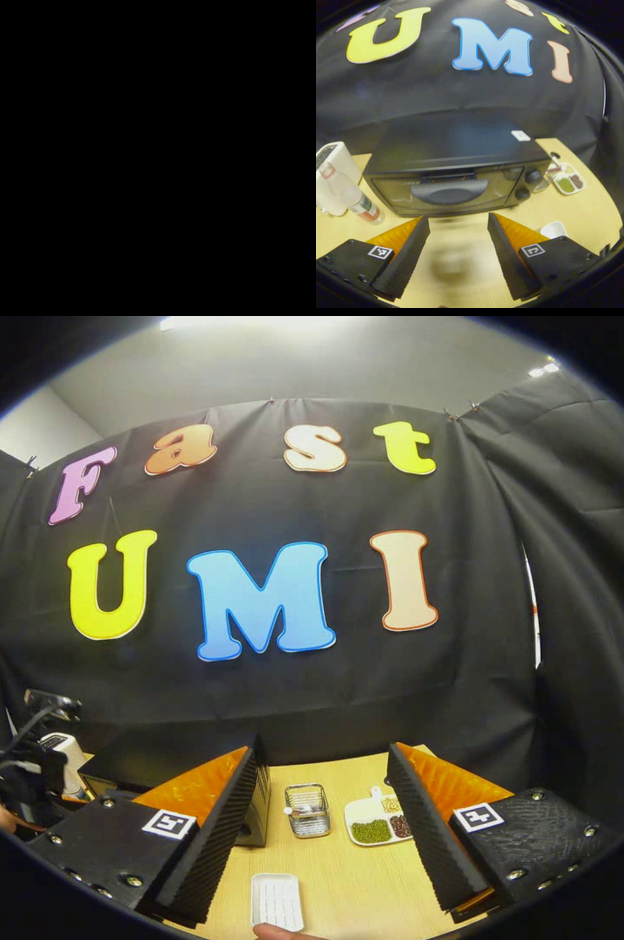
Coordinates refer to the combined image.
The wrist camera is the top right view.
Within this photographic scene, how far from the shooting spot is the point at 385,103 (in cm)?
44.3

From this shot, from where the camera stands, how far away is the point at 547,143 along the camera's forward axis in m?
0.613

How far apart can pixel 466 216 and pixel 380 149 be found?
0.252 meters

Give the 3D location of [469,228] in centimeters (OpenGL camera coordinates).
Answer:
(0.2, -18.9, -26.3)

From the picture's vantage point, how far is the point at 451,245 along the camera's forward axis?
228mm

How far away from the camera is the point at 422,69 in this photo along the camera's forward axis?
40.4cm

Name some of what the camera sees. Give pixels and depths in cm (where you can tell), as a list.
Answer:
- white toaster (316, 186)
- plastic bottle (352, 199): 18.1 cm
- black electric oven (455, 171): 18.4 cm
- handle (449, 191)

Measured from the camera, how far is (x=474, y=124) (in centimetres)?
29.5

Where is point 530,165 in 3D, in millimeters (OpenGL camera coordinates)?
(98, -21, -204)

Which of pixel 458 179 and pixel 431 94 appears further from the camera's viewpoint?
pixel 431 94

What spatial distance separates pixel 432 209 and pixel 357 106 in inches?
21.94

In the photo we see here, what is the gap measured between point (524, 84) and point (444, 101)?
1.234 ft

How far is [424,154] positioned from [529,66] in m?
0.614

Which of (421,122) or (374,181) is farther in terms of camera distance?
(421,122)

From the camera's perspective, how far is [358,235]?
0.204m

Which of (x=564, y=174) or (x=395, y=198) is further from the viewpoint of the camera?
(x=564, y=174)

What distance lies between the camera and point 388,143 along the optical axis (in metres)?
0.225

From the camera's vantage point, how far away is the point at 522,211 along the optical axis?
0.299 m
